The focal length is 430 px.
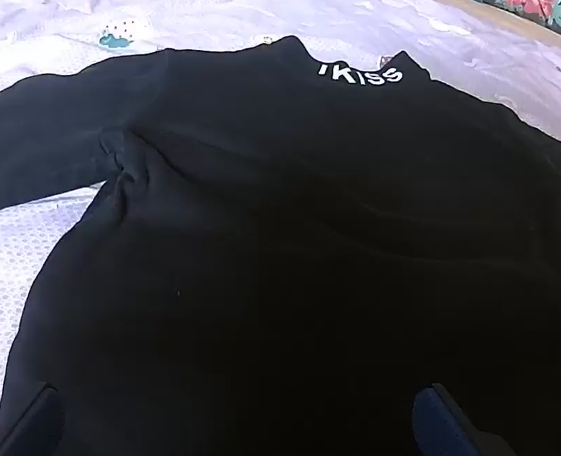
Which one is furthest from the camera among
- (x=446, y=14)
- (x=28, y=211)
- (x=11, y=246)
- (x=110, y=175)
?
(x=446, y=14)

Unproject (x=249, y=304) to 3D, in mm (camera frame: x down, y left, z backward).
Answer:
(35, 14, -196)

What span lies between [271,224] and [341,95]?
0.182 meters

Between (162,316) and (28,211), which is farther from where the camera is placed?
(28,211)

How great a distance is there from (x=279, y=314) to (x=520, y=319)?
145mm

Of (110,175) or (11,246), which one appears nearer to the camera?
(11,246)

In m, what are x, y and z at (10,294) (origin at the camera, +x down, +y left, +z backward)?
(0.031, 0.137, -0.186)

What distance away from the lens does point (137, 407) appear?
0.501 feet

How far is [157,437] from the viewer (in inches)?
5.80

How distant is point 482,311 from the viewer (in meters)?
0.218

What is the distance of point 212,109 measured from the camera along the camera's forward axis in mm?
309

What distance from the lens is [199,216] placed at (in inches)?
9.03

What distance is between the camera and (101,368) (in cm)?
15.9

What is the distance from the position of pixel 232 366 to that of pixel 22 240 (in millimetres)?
139

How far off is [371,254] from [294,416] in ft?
0.340

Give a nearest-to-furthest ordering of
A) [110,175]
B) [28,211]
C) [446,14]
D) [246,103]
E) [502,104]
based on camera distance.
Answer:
[28,211] → [110,175] → [246,103] → [502,104] → [446,14]

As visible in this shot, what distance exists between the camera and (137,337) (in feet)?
0.565

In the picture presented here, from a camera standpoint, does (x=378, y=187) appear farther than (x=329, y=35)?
No

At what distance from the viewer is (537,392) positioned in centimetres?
18.9

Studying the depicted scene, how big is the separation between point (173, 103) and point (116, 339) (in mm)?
197

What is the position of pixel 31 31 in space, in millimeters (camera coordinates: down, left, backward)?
(-233, 273, -391)

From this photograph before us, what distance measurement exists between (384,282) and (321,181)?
8.2 cm

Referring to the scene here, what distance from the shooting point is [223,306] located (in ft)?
0.631
